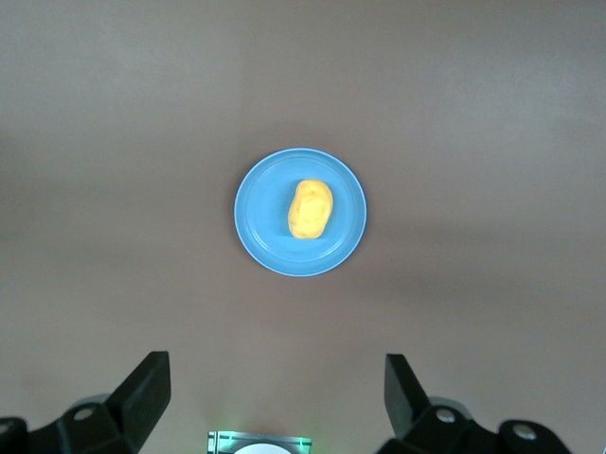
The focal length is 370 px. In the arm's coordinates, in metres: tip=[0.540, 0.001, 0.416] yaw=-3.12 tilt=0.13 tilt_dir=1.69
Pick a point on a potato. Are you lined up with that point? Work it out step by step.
Potato: at (310, 210)
Where the gripper would land: (291, 207)
Error right in the picture ≈ 0.025 m
Error up in the picture ≈ -0.002 m
Picture right, in the arm's axes = (cos(yaw), sin(yaw)) = (cos(-3.12), sin(-3.12)) = (-1.000, -0.022)
Picture up, in the arm's axes = (-sin(yaw), cos(yaw)) = (0.022, -1.000)
Move = error right × picture right + error up × picture up = 0.025 × (-1.000, -0.022) + (-0.002) × (0.022, -1.000) = (-0.025, 0.001) m
New position = tip + move = (0.540, 0.001) + (-0.025, 0.001) = (0.515, 0.002) m
Distance to move = √((-0.025)² + 0.001²) = 0.025 m
Lined up (within 0.02 m)? 0.025 ≥ 0.02, so no
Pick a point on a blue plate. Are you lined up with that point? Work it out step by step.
Blue plate: at (266, 193)
Where the gripper would land: (291, 207)
Error right in the picture ≈ -0.039 m
Error up in the picture ≈ 0.017 m
Picture right, in the arm's axes = (cos(yaw), sin(yaw)) = (cos(-3.12), sin(-3.12)) = (-1.000, -0.022)
Picture up, in the arm's axes = (-sin(yaw), cos(yaw)) = (0.022, -1.000)
Move = error right × picture right + error up × picture up = -0.039 × (-1.000, -0.022) + 0.017 × (0.022, -1.000) = (0.039, -0.016) m
New position = tip + move = (0.540, 0.001) + (0.039, -0.016) = (0.579, -0.015) m
Distance to move = √(0.039² + (-0.016)²) = 0.042 m
Lined up (within 0.02 m)? 0.042 ≥ 0.02, so no
